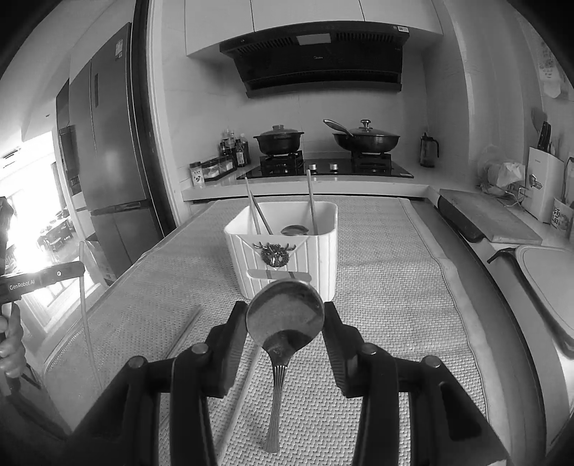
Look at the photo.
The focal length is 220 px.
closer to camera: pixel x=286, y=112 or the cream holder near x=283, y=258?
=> cream holder near x=283, y=258
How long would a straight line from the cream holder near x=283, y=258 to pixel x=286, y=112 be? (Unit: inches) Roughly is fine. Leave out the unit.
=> 47
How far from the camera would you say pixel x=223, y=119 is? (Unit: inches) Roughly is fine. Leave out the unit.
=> 47
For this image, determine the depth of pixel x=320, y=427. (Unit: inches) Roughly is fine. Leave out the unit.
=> 7
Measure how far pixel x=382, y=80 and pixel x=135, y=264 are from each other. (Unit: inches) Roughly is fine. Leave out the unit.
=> 54
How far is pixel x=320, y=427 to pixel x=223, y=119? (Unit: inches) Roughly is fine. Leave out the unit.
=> 59
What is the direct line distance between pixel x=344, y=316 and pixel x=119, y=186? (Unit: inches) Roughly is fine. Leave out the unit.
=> 50
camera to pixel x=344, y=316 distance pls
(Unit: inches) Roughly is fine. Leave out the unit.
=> 12
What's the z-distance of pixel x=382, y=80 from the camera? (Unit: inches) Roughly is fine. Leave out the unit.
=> 33
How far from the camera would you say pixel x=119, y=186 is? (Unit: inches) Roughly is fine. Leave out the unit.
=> 37
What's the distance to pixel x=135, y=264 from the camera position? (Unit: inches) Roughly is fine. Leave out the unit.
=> 20
